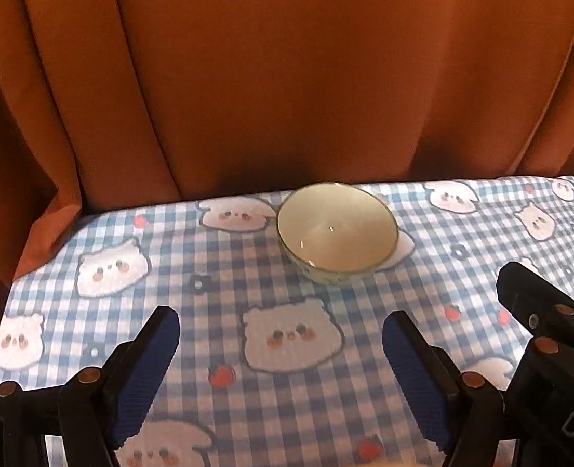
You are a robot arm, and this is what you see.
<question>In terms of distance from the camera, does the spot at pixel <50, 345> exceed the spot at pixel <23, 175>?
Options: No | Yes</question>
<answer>No</answer>
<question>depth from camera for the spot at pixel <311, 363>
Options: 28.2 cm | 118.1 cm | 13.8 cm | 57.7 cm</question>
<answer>28.2 cm</answer>
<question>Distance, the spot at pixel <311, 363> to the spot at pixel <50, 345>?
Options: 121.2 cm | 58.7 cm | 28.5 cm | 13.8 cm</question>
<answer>28.5 cm</answer>
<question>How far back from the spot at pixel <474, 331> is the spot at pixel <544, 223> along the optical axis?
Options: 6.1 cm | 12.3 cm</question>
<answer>12.3 cm</answer>
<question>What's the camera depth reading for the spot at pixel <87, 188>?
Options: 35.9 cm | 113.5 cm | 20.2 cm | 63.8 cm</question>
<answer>35.9 cm</answer>
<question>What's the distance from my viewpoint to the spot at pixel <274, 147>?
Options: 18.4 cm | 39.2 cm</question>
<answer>39.2 cm</answer>
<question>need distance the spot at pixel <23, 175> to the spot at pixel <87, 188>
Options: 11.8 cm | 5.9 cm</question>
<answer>11.8 cm</answer>
